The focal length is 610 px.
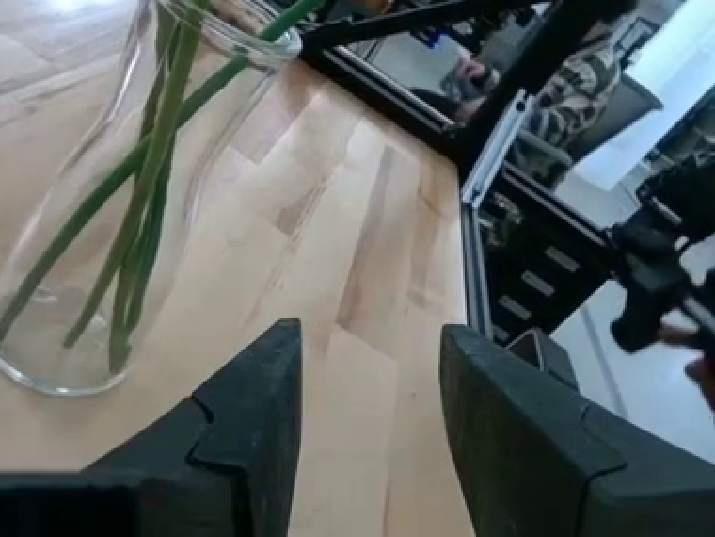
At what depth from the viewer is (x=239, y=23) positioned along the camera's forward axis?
0.167 meters

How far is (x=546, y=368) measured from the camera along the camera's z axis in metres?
0.316

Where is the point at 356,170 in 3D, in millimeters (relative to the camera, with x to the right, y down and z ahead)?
(-2, -86, 534)

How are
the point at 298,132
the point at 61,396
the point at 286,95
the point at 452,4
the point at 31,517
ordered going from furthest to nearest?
the point at 452,4 > the point at 286,95 > the point at 298,132 > the point at 61,396 > the point at 31,517

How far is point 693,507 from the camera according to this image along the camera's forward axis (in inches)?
1.96

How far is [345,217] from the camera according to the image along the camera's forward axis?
0.449 m

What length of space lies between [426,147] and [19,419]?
0.581 metres

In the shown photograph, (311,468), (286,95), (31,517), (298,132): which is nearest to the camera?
(31,517)

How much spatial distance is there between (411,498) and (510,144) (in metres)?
0.497

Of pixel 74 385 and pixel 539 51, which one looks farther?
pixel 539 51

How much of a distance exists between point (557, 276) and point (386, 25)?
0.365 m

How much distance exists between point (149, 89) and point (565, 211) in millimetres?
682

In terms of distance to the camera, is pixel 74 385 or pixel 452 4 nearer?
pixel 74 385

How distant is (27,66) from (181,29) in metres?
0.265

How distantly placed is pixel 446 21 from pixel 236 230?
419 millimetres

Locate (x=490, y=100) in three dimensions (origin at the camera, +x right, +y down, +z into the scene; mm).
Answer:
(148, -189, 689)

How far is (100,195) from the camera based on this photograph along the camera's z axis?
0.179m

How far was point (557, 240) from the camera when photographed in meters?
0.757

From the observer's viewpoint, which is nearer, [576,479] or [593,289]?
[576,479]

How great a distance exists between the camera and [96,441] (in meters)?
0.205

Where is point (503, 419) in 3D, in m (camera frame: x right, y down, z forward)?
(0.019, 0.020, 0.082)

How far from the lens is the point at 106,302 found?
205 mm

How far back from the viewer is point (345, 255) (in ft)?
1.333
